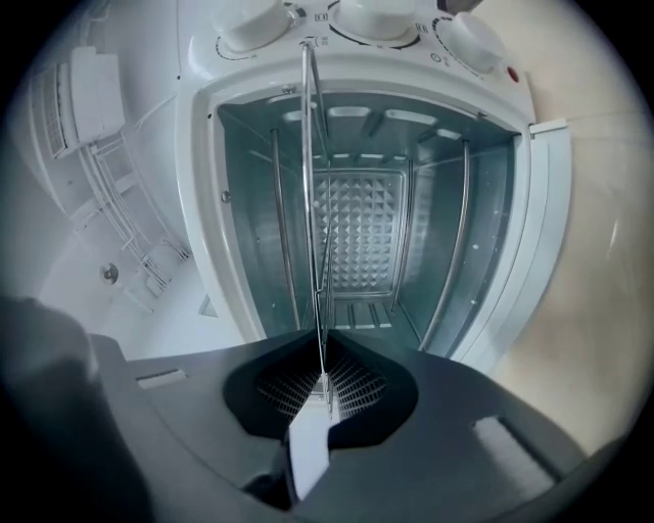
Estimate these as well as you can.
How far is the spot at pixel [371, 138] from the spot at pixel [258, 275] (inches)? Straight line: 7 inches.
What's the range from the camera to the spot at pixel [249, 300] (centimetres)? It's about 11 centimetres away.
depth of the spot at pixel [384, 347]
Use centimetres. About 7 centimetres from the camera.
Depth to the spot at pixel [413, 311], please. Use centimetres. It's 29 centimetres away.
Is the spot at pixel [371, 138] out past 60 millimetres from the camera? Yes
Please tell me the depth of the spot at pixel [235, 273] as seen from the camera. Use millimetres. The spot at pixel [235, 273] sits about 95 millimetres away.
